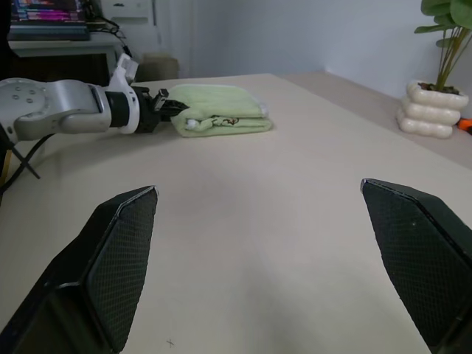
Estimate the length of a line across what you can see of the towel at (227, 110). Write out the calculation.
Physical size ≈ 13.9 cm
Edges: (183, 110), (267, 110)
Size in the image = 267 − 183 = 84 px
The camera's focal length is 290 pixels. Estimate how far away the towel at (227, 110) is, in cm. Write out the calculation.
Distance from the camera = focal length × physical size ÷ size in the image = 290 × 13.9 ÷ 84 = 48.0 cm
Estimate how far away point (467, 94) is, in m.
0.566
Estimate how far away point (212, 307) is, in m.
0.216
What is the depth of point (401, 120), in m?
0.546
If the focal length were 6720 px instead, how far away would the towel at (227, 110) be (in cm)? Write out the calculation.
Distance from the camera = focal length × physical size ÷ size in the image = 6720 × 13.9 ÷ 84 = 1112.0 cm
